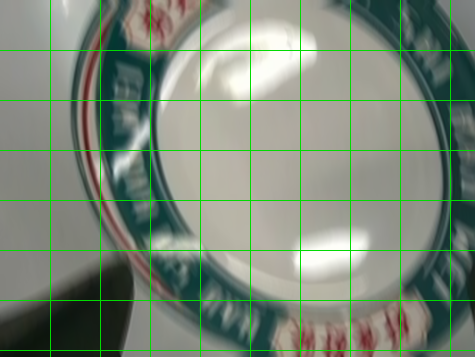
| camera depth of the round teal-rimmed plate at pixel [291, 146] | 0.25 meters |
